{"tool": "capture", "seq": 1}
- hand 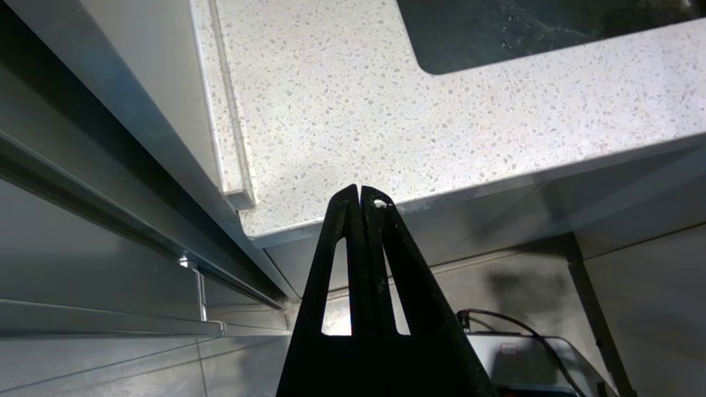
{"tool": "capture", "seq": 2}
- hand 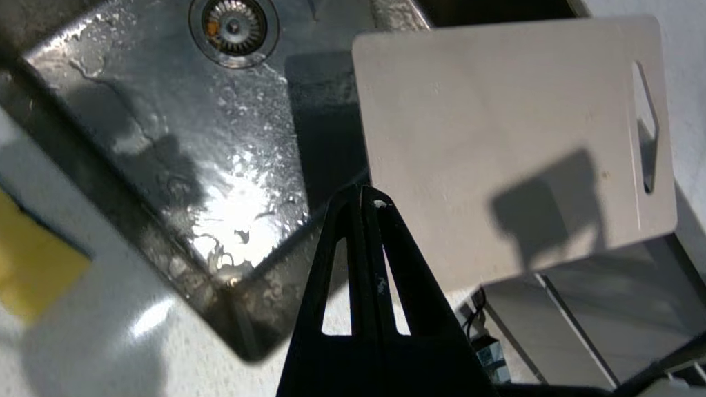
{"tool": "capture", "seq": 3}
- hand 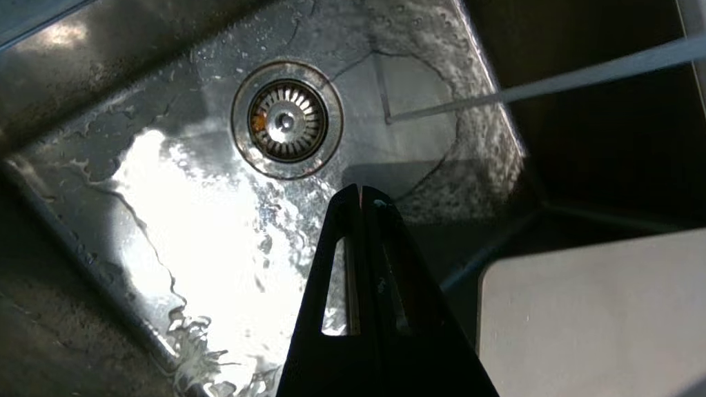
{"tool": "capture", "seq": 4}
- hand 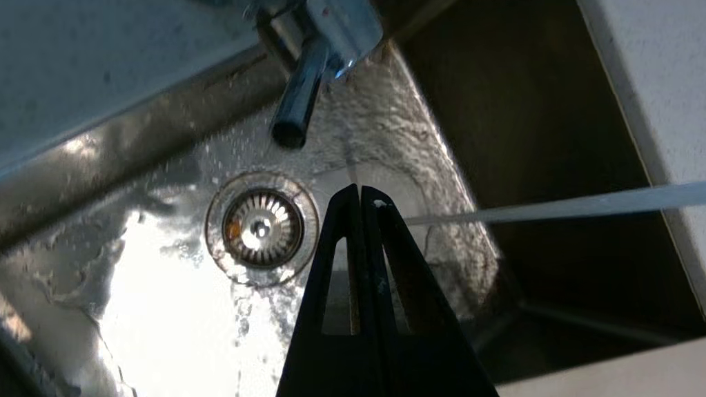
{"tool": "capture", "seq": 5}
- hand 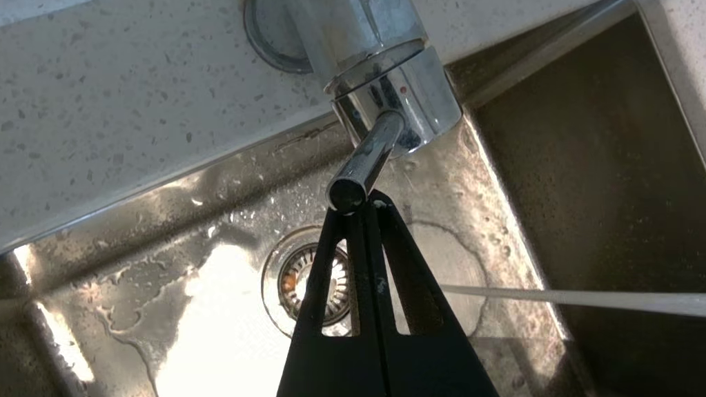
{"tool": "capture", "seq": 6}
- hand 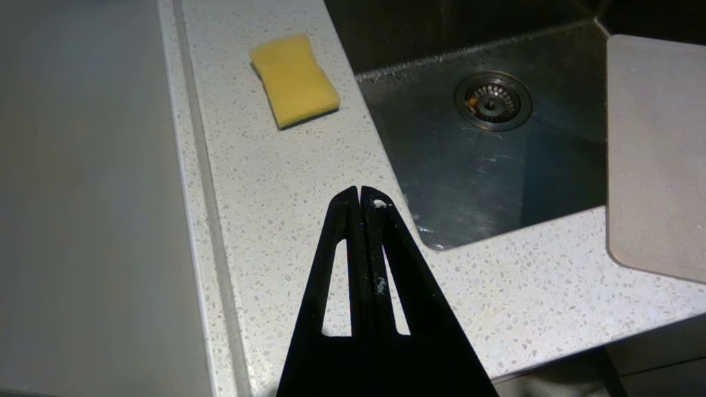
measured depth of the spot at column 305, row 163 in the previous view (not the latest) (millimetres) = 439
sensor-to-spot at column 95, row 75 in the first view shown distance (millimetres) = 152
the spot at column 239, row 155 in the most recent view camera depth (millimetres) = 404
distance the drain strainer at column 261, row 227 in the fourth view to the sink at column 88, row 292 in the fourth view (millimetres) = 168
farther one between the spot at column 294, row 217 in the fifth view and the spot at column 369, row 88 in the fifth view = spot at column 294, row 217 in the fifth view
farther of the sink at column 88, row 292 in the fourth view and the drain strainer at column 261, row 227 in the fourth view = drain strainer
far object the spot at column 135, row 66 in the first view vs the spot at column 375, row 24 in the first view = spot at column 375, row 24 in the first view
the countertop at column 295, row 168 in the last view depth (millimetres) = 397
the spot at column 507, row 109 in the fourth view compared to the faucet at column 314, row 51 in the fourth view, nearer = faucet at column 314, row 51 in the fourth view
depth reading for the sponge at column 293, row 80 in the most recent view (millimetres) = 422
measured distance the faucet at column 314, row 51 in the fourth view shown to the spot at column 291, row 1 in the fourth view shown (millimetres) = 23
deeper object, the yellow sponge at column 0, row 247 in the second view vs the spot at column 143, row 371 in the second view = spot at column 143, row 371 in the second view
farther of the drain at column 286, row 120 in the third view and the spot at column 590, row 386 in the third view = drain at column 286, row 120 in the third view
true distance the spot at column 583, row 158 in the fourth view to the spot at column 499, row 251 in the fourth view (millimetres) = 185
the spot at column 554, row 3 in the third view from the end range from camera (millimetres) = 369
